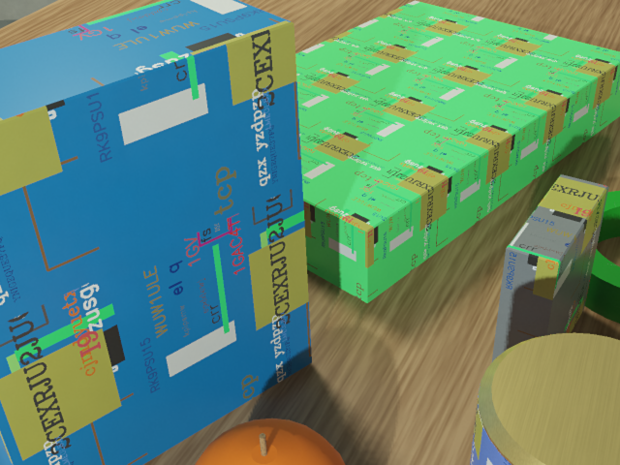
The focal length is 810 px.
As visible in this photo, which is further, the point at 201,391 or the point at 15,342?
the point at 201,391

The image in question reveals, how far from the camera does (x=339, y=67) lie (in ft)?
2.064

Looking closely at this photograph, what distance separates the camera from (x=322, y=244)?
48.3 centimetres

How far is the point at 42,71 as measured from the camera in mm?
299

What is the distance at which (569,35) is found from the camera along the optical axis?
31.32 inches

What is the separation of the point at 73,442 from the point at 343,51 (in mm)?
408

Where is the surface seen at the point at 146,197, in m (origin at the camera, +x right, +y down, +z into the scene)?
(-0.065, -0.014, 0.318)

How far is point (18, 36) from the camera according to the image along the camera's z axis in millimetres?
864

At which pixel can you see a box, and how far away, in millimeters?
[550,263], 370 millimeters

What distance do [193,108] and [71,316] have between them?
0.316 feet

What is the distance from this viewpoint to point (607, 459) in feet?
0.807

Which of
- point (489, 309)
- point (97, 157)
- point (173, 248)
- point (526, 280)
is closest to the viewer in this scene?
point (97, 157)

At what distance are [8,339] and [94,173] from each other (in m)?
0.072

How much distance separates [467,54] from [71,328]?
42.4 cm

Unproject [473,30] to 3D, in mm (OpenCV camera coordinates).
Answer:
(136, -168, 678)

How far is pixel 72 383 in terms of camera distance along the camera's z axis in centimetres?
33.5

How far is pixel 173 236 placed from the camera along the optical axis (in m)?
0.336

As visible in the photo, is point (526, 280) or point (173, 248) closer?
point (173, 248)
